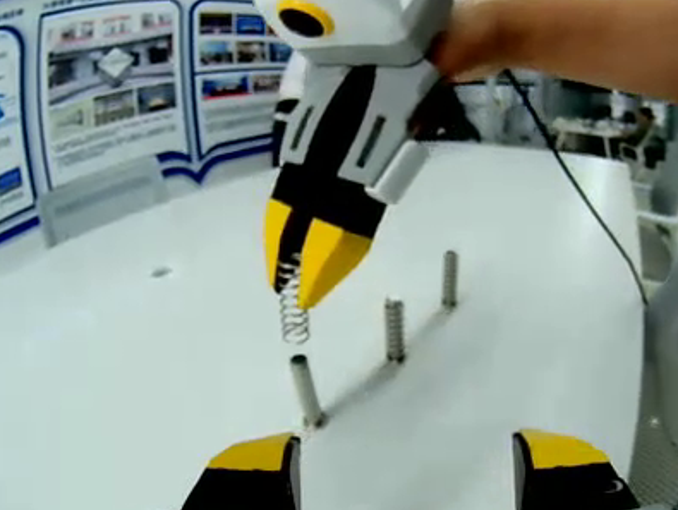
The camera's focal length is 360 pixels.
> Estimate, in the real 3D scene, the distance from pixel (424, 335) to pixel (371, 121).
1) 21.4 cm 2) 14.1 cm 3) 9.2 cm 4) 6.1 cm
1)
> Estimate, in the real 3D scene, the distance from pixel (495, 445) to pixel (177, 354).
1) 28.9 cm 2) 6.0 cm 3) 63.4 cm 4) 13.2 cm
1)
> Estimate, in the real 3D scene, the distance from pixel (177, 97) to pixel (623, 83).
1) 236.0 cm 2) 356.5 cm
1)
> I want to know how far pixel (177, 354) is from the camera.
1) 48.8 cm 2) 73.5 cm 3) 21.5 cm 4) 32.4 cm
4)
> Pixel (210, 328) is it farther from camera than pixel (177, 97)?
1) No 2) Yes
1)
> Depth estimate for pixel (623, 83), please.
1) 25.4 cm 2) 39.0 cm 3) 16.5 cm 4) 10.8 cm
3)
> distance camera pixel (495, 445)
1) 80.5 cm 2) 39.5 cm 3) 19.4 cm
3)
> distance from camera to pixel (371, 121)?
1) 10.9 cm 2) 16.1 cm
2)
